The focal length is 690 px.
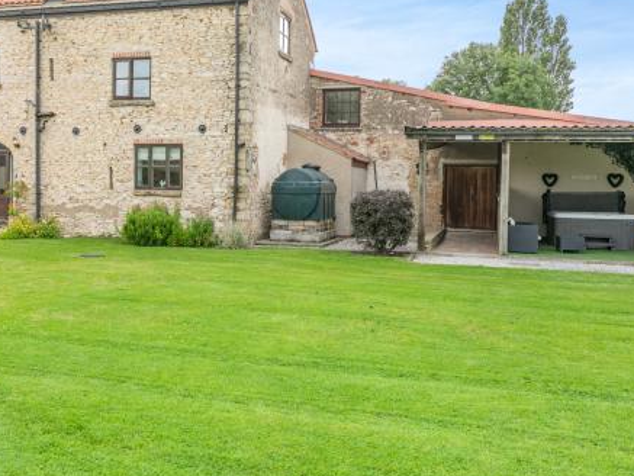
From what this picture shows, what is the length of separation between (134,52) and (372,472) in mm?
16438

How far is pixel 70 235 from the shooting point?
19141 millimetres

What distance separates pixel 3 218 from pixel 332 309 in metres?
14.2

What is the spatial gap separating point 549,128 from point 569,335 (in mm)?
8190

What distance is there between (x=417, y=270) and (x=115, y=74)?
10.5 meters

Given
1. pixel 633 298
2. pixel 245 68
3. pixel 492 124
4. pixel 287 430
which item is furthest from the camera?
pixel 492 124

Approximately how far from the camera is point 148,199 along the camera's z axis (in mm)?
18625

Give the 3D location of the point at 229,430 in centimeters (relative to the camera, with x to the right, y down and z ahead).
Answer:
(-64, 140, 499)

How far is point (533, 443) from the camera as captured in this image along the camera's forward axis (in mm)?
5068

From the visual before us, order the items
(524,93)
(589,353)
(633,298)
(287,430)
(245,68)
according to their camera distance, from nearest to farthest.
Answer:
1. (287,430)
2. (589,353)
3. (633,298)
4. (245,68)
5. (524,93)

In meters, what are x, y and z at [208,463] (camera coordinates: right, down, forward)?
(-0.71, 1.47, 4.44)

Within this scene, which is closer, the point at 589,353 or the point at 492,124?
the point at 589,353

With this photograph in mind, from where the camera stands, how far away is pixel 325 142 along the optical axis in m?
21.3

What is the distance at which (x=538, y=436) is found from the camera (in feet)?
17.1

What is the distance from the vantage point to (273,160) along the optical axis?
19919mm

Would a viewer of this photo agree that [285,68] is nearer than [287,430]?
No

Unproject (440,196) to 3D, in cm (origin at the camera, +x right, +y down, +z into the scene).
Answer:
(404, -137, 2308)

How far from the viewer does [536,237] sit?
1701 cm

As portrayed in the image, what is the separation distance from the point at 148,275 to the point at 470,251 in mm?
8555

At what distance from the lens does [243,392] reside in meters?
5.84

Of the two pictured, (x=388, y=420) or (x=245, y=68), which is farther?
(x=245, y=68)

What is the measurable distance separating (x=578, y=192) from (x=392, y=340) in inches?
565

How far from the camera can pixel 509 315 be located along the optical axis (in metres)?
9.47
